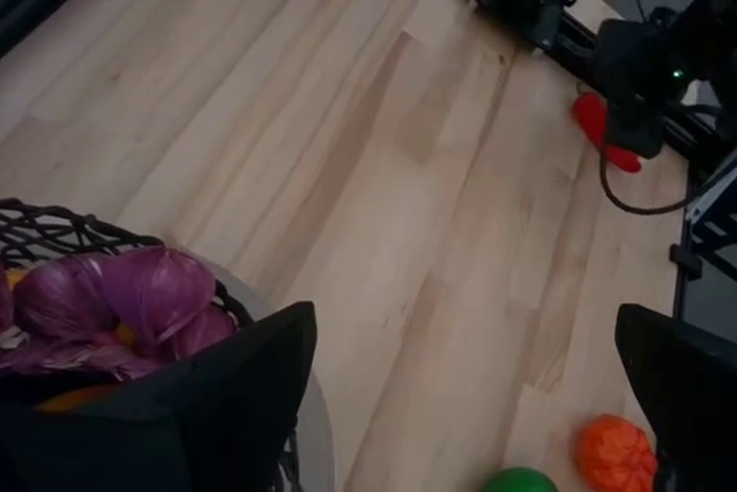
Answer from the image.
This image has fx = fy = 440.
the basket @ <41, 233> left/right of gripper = Left
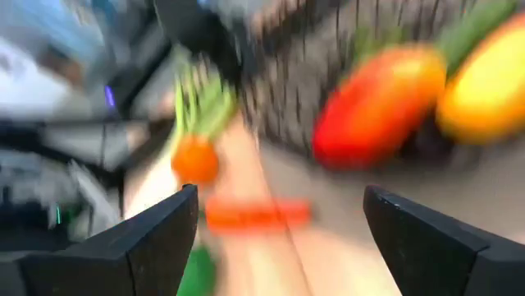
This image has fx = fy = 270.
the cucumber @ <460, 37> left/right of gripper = Right
